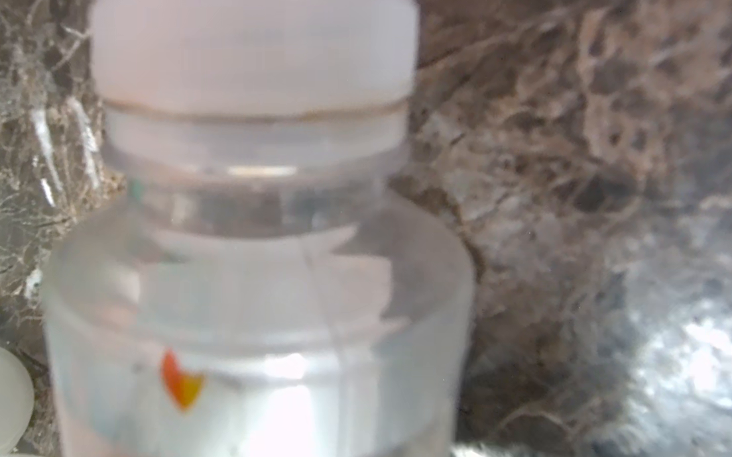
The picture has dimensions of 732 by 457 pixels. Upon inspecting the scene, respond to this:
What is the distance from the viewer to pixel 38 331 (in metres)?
0.14

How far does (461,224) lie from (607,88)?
30 millimetres

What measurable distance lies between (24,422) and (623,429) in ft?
0.55

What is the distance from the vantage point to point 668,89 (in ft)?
0.25

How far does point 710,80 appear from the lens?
0.07 m

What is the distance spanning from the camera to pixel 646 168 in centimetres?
8.1

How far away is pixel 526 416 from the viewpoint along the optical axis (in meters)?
0.10

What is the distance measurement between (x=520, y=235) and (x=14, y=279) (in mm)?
157

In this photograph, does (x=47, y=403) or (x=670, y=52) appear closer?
(x=670, y=52)

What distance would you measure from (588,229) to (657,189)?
0.035 ft

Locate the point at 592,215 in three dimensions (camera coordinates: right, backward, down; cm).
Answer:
(3.6, -8.5, -0.3)

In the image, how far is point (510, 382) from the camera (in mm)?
98

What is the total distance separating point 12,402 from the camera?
136 millimetres

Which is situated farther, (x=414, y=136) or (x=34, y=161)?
(x=34, y=161)

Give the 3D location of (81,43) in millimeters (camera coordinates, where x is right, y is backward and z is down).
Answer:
(-73, -99, -45)

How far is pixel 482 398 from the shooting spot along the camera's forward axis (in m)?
0.10

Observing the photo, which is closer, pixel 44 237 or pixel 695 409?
pixel 695 409
